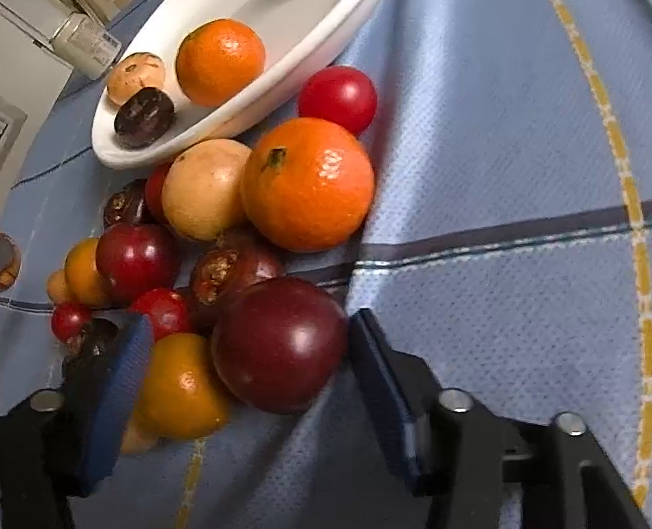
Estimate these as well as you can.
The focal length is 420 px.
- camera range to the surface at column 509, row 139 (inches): 4.9
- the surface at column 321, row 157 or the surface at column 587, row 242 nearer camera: surface at column 587, row 242
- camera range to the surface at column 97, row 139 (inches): 9.4
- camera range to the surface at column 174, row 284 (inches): 7.2
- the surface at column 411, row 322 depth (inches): 4.8
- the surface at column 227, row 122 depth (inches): 6.3
